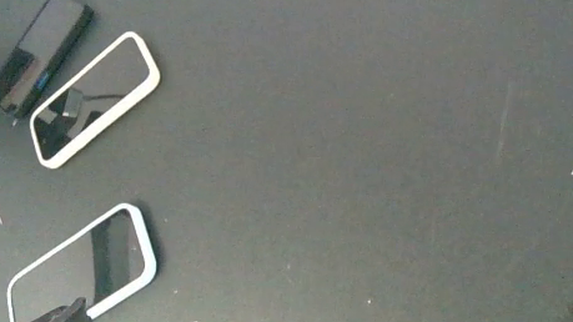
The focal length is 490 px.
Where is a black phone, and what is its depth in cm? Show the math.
Location: (61, 20)
Endpoints: (3, 108), (74, 0)
Apparent size = sqrt((74 - 3)^2 + (108 - 0)^2) = 129 px
Actual size: about 14.5 cm
Depth = focal length * actual size / apparent size = 490 * 14.5 / 129 = 55.1 cm
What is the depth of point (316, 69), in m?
0.408
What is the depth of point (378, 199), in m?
0.352
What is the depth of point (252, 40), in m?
0.445
